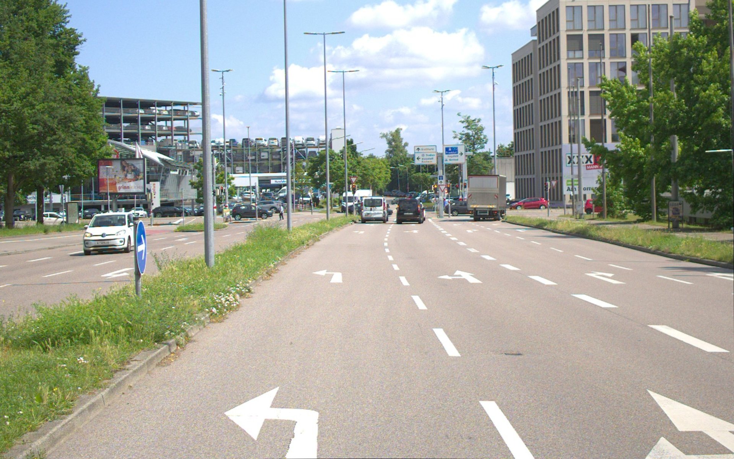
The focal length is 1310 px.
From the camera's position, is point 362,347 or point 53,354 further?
point 362,347

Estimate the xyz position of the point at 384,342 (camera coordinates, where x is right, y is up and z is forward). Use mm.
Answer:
(220, -1329, 14887)

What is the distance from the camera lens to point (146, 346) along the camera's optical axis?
40.8 ft

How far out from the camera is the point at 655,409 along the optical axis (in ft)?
33.5

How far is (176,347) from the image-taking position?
13.1m

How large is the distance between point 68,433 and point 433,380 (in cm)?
427

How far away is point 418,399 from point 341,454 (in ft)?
8.08

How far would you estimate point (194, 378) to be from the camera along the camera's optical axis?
1166 cm

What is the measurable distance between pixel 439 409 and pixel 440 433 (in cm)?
102

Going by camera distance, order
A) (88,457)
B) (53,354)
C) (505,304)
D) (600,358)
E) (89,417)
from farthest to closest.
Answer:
(505,304) → (600,358) → (53,354) → (89,417) → (88,457)

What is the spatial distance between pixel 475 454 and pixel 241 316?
34.1 feet

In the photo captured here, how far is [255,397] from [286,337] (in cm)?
479

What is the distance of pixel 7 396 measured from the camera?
30.8 ft

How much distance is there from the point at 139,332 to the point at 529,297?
1116 cm

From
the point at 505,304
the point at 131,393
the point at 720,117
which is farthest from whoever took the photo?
the point at 720,117

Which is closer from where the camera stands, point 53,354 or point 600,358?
point 53,354

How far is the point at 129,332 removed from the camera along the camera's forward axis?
12496 mm

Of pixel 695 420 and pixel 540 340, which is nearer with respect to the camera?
pixel 695 420

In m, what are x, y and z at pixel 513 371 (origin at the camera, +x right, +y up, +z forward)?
(1.41, -1.39, 12.45)

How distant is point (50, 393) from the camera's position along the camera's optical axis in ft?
30.9

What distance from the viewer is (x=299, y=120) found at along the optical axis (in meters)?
53.5

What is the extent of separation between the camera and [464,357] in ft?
44.2

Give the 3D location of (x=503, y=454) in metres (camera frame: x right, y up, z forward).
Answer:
(0.88, -1.45, 8.32)
